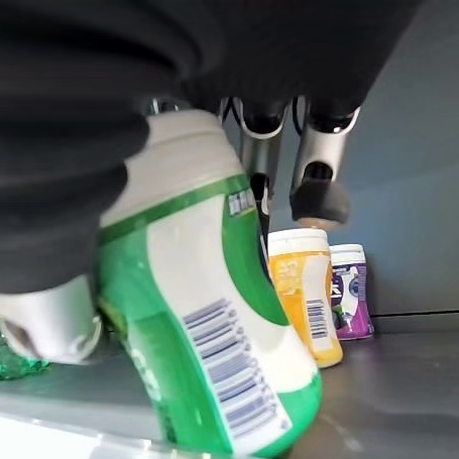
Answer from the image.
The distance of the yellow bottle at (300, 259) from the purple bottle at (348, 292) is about 5 inches.
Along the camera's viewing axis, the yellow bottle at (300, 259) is 8 inches out.
